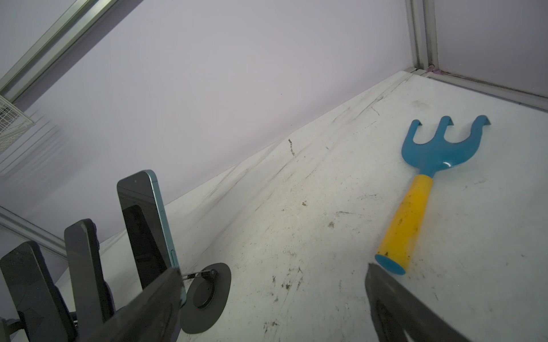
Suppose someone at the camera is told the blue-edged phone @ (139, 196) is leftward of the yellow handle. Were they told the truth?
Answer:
Yes.
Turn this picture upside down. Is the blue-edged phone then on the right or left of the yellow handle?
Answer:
Right.
